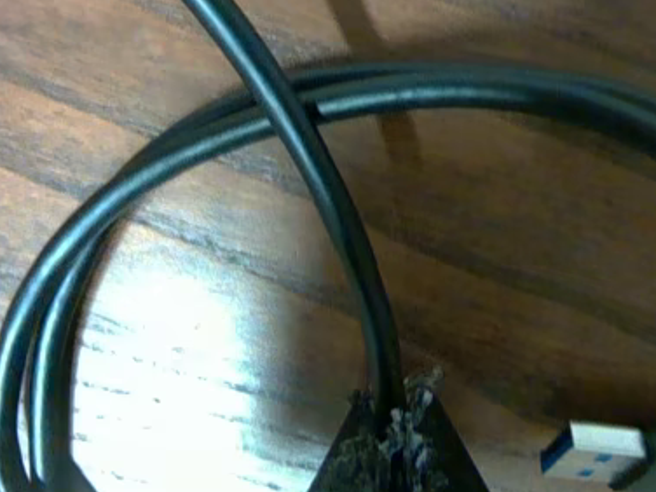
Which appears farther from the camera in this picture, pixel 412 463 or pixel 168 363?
pixel 168 363

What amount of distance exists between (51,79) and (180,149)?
24 millimetres

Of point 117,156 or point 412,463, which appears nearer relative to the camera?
point 412,463

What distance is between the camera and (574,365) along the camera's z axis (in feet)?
0.309

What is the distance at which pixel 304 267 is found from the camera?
95 mm

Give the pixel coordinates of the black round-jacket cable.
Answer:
(299, 147)

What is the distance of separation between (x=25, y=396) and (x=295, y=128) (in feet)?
0.218

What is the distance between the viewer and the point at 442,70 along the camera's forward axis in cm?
8.4

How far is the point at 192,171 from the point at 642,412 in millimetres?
87

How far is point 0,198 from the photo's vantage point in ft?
0.319

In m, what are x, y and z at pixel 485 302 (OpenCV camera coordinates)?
(0.027, 0.010, 0.094)

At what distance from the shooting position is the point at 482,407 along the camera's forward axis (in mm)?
97

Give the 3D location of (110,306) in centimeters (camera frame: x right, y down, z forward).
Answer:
(-3.6, 1.0, 10.0)

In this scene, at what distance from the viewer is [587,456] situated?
3.33 inches

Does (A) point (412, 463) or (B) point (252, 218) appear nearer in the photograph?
(A) point (412, 463)

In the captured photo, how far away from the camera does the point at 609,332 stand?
0.304 feet

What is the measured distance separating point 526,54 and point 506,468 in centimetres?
7.1

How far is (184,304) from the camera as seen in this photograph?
0.098 meters
